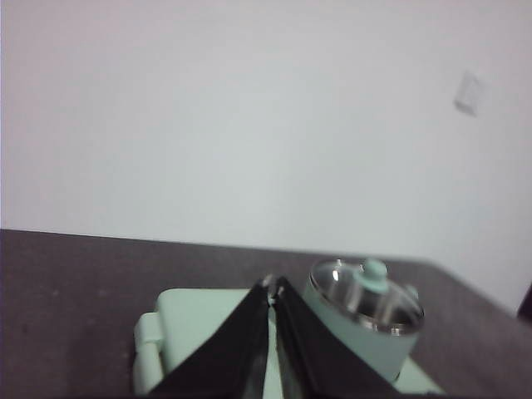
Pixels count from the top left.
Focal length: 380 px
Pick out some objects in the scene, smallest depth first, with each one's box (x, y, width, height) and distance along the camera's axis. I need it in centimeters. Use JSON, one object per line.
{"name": "mint green toy stove", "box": [133, 288, 310, 111], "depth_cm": 43.5}
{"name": "mint green pot", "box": [303, 259, 121, 123], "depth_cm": 44.4}
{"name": "white light switch", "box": [454, 72, 30, 44], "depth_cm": 100.2}

